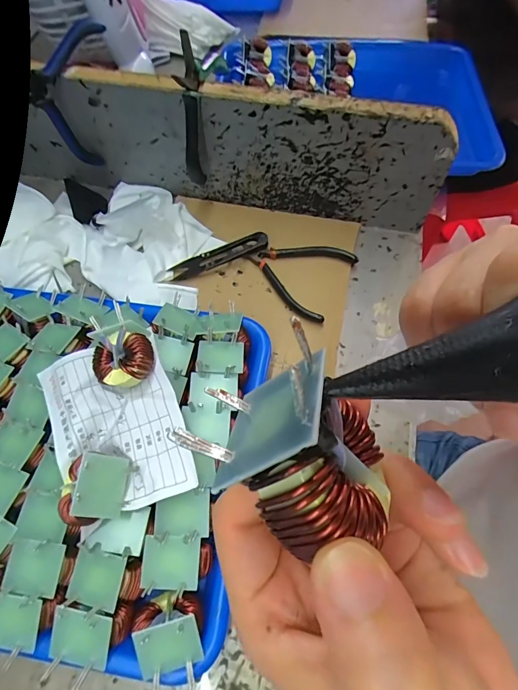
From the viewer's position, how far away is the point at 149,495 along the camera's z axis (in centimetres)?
24.6

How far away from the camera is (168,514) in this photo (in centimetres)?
25.6

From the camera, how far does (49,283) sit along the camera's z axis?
0.384 metres

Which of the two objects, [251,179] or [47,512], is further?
[251,179]

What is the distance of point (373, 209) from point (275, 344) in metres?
0.179

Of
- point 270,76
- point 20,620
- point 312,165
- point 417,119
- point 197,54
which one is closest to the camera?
point 20,620

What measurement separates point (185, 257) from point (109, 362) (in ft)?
0.539

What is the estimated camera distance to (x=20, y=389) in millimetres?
294

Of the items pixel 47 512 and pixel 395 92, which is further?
pixel 395 92

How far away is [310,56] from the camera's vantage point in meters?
0.525

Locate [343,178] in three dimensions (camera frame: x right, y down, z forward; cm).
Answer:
(8.1, -16.0, 38.1)

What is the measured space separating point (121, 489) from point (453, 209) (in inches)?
31.98

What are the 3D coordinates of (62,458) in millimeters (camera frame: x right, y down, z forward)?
(-129, 75, 260)

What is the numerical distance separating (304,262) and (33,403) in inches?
10.65

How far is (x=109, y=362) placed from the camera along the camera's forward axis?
274 mm

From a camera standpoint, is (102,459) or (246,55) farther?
(246,55)

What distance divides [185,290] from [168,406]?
14.8 cm

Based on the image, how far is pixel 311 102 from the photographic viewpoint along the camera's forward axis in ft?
1.066

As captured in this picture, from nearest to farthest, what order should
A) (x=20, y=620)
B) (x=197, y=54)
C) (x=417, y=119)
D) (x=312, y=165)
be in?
(x=20, y=620)
(x=417, y=119)
(x=312, y=165)
(x=197, y=54)

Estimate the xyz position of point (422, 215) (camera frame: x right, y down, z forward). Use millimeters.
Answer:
(165, -131, 398)

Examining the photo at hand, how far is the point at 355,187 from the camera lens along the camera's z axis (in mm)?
386

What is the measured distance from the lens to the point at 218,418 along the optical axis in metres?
0.284

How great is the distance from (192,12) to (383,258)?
459 mm
